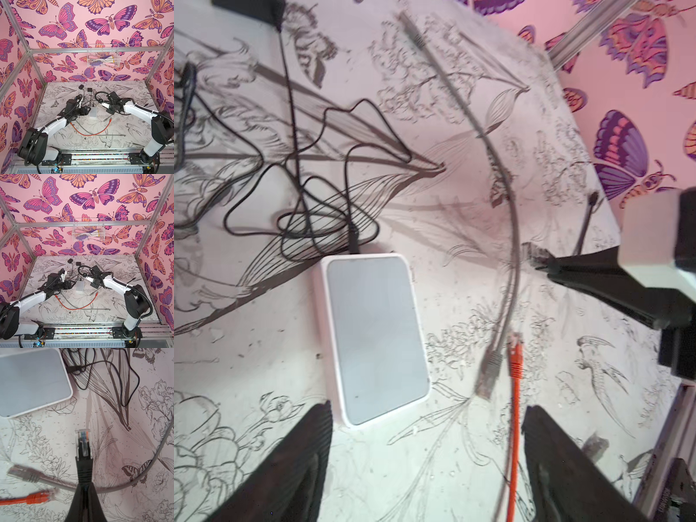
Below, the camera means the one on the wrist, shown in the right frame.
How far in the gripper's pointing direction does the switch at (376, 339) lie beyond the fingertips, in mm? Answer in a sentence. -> To be level with the switch at (376, 339), the gripper must still advance 94 millimeters.
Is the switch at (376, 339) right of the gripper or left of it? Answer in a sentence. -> Relative to the gripper, the switch at (376, 339) is on the left.
